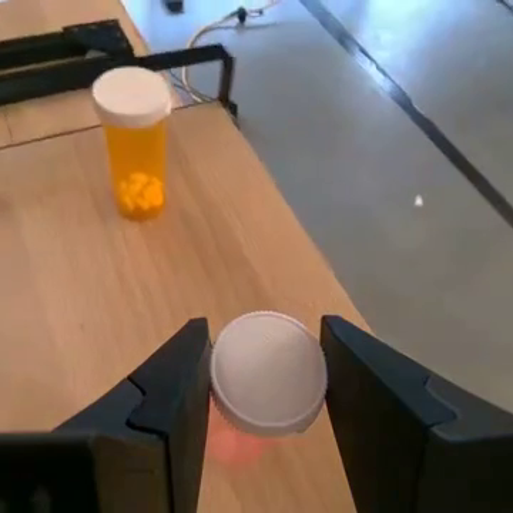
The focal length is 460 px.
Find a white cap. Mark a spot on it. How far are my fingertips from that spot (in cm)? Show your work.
Where the fingertips would meet: pixel (271, 335), depth ≈ 10.9 cm
White cap: pixel (268, 368), depth ≈ 9.7 cm
Ahead = object depth − fingertip depth = 9.7 − 10.9 = -1.2 cm
Right of the fingertips ≈ -0.2 cm
Down from the fingertips ≈ 0.5 cm
Distance = √(ahead² + right² + down²) = √((-1.2)² + (-0.2)² + 0.5²) = 1.3 cm
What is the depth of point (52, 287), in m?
0.182
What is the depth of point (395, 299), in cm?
134.8
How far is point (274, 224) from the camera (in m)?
0.209
